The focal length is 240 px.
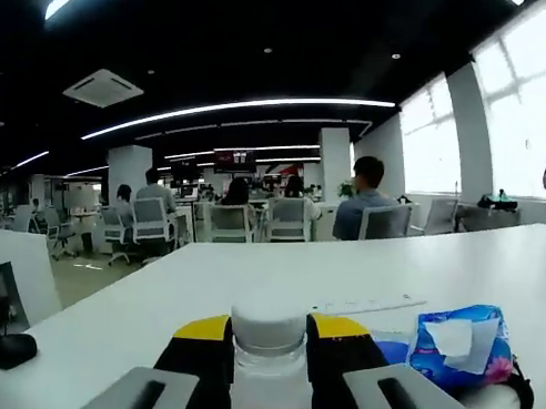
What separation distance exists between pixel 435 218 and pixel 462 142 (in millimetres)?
1318

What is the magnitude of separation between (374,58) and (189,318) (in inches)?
141.85

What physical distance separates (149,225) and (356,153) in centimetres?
560.0

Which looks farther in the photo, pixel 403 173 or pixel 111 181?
pixel 111 181

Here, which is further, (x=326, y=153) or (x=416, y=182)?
(x=326, y=153)

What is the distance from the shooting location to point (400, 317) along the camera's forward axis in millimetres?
340

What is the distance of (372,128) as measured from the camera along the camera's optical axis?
18.980 ft

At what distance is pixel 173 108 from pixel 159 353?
4830 millimetres

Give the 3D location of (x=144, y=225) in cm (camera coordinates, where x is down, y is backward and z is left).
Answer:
(27.2, -274.8, 168.0)

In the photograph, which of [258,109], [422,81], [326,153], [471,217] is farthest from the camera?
[326,153]

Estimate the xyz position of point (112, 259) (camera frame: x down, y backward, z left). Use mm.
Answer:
(914, -3177, 2677)

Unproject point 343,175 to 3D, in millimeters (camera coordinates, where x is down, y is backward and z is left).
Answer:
(-704, -5516, -1711)

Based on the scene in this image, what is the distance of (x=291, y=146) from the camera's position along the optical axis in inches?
228.23

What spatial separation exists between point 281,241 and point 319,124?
3.897m

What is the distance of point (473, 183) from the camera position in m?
2.116

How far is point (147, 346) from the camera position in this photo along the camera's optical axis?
27.9 centimetres

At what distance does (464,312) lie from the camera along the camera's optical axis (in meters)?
0.182

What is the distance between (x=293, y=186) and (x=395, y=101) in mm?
3179

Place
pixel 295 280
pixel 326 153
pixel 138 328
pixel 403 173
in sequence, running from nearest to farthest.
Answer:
1. pixel 138 328
2. pixel 295 280
3. pixel 403 173
4. pixel 326 153

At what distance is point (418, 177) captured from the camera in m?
3.638

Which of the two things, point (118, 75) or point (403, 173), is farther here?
point (403, 173)

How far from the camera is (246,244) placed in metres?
1.015

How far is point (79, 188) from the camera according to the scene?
432.6 centimetres
